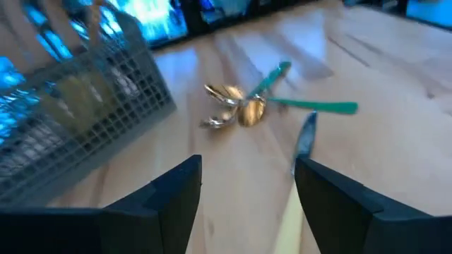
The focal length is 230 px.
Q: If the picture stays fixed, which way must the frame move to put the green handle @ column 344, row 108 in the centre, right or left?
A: right
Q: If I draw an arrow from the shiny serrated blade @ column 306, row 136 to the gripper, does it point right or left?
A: left
